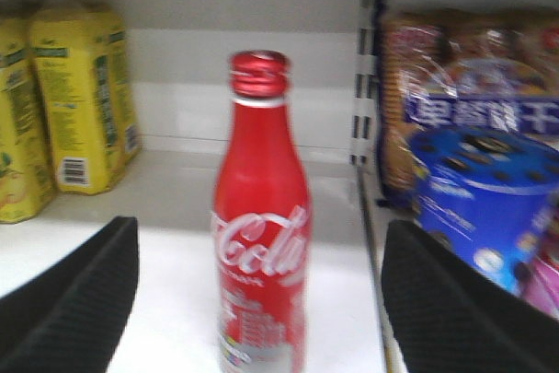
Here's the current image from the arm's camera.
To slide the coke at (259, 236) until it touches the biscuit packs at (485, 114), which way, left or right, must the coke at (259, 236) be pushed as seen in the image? Right.
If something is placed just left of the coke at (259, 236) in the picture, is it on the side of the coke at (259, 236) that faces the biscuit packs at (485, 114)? No.
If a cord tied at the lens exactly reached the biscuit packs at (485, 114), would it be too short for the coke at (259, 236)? No.
